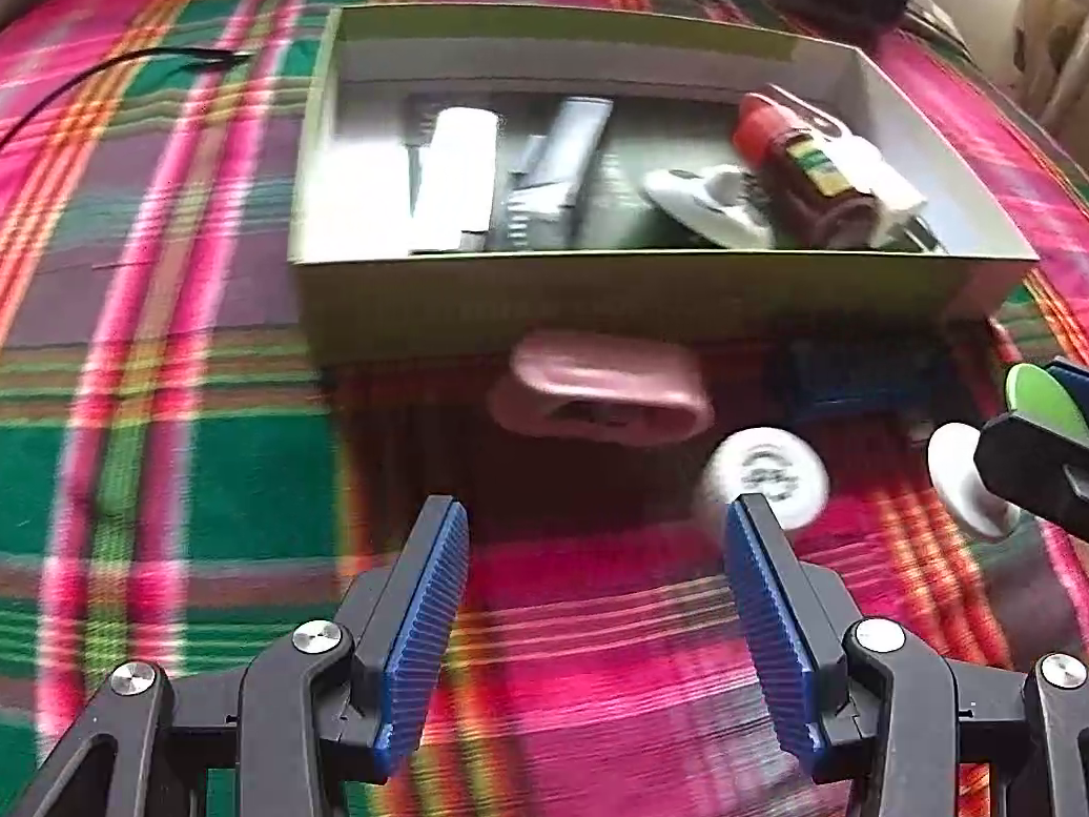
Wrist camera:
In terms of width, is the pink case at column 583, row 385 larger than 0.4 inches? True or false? True
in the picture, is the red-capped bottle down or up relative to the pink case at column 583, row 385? Up
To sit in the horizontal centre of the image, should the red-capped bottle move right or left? Left
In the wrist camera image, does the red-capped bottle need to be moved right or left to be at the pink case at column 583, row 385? Left
